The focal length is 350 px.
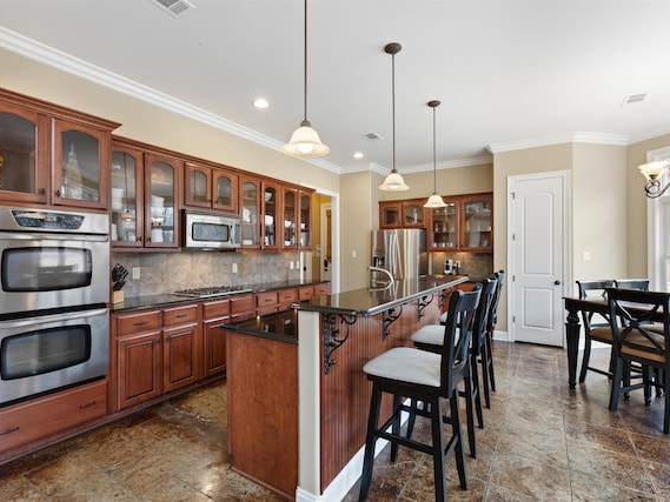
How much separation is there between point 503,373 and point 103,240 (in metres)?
3.97

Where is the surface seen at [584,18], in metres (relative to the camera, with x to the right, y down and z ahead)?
(1.65, -1.54, 2.40)

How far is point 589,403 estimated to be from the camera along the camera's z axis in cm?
309

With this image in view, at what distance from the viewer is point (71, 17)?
2.26 meters

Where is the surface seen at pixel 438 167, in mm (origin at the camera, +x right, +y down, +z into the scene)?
(1761, -1431, 6110)

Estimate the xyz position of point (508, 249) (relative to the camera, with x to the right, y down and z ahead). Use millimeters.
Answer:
(2459, -18, 5137)

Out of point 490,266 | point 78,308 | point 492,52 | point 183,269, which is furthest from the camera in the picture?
point 490,266

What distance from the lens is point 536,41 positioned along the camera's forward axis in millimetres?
2664

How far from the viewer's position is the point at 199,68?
293 cm

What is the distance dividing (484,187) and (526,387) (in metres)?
3.34

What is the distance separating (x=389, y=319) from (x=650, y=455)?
1.84 metres

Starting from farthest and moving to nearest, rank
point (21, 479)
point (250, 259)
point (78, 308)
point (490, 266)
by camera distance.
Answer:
point (490, 266)
point (250, 259)
point (78, 308)
point (21, 479)

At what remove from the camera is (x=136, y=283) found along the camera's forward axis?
10.6 ft

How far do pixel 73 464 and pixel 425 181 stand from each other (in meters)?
5.84

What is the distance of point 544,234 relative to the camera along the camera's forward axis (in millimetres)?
4934

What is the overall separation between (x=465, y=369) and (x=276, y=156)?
3821 mm

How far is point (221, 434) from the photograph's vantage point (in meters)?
2.48

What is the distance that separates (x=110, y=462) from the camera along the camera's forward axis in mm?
2119

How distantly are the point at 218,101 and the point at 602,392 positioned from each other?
4614 mm

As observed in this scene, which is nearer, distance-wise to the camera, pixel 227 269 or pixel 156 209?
pixel 156 209

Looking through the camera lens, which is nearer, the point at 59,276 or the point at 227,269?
the point at 59,276

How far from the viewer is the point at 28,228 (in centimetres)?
210

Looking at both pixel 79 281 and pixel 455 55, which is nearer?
pixel 79 281
